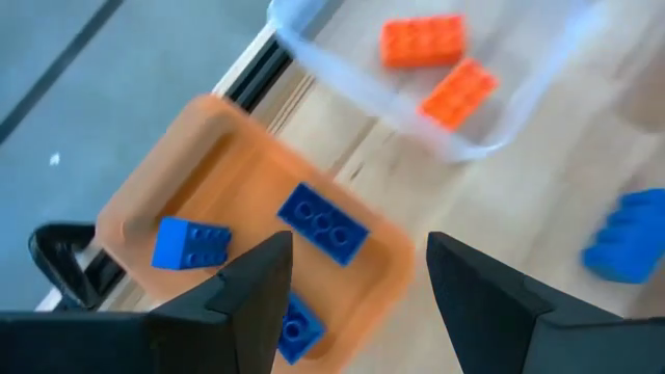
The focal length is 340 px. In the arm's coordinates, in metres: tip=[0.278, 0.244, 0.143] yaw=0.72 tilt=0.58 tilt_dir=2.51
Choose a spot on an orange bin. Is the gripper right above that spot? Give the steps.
Orange bin: pixel (224, 156)
Going straight down, the gripper lands at: (378, 258)
Gap right in the picture ≈ -0.127 m
Gap up in the picture ≈ 0.086 m
Picture right, in the arm's axes = (cos(yaw), sin(yaw)) = (cos(0.72), sin(0.72)) = (0.752, 0.659)
Picture up, in the arm's axes = (-sin(yaw), cos(yaw)) = (-0.659, 0.752)
Move = gap right · picture right + gap up · picture up = -0.127 · (0.752, 0.659) + 0.086 · (-0.659, 0.752) = (-0.152, -0.019) m
Goal = tip + move = (0.278, 0.244) + (-0.152, -0.019) = (0.126, 0.225) m
Distance to move = √((-0.152)² + (-0.019)²) = 0.153 m
Lined up (within 0.02 m)? 0.153 ≥ 0.02, so no
